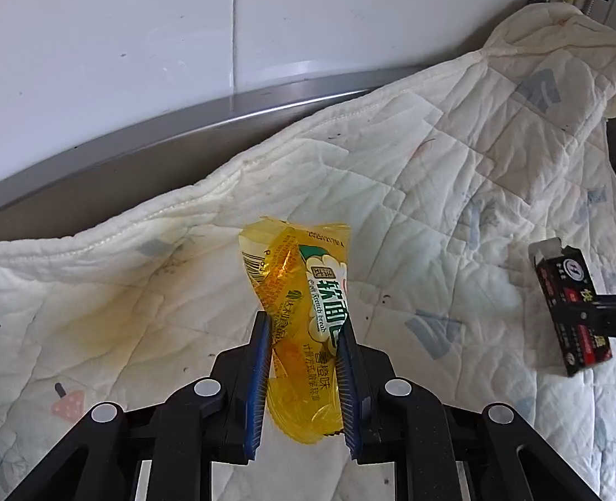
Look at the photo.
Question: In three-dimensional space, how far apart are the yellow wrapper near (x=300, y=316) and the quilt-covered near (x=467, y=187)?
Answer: About 23.4cm

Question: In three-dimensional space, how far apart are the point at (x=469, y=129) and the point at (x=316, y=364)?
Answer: About 25.7cm

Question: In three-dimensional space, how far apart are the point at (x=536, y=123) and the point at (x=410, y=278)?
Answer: About 18.9cm

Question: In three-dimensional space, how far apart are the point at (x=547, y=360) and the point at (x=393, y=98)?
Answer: About 24.1cm

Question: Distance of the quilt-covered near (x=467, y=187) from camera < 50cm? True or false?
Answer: True

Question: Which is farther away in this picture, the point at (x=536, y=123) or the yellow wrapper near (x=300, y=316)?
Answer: The point at (x=536, y=123)

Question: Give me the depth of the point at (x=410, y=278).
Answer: About 25.5cm

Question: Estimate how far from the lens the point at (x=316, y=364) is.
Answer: About 10.6cm

